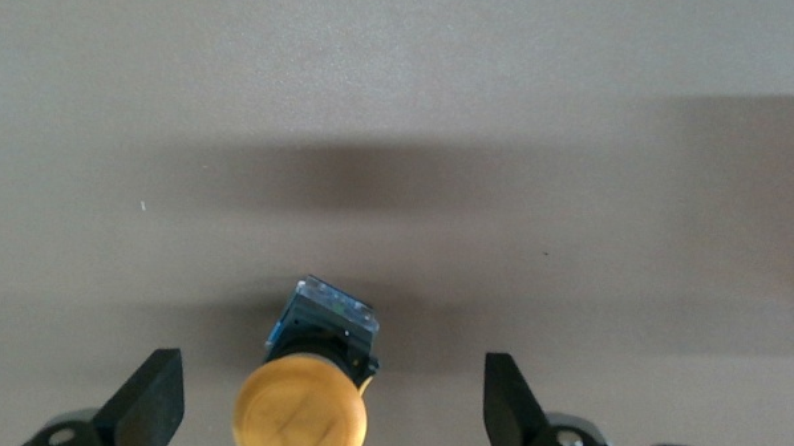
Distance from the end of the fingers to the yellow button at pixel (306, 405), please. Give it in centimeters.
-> 2.3 centimeters
